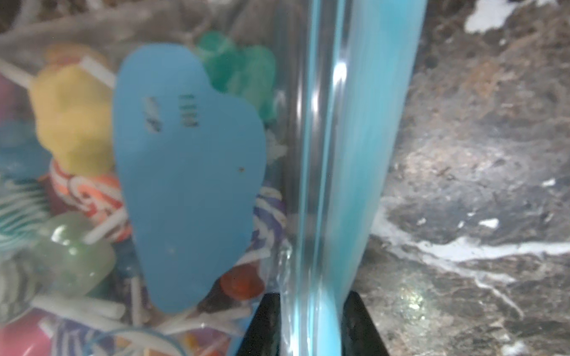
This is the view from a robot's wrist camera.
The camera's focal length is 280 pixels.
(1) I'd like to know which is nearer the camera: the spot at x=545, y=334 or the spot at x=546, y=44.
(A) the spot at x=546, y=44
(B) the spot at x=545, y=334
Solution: A
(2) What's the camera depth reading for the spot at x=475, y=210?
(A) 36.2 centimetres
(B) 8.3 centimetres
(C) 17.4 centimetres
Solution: B
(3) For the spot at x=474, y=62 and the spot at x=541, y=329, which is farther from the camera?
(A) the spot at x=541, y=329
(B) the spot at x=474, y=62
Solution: A
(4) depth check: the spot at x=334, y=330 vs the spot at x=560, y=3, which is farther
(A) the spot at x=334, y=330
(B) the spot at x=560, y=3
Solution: A
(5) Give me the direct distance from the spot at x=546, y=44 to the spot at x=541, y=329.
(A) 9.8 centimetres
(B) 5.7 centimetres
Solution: A
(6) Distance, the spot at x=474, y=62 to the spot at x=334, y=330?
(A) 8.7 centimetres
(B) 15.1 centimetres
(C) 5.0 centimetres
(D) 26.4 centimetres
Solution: A
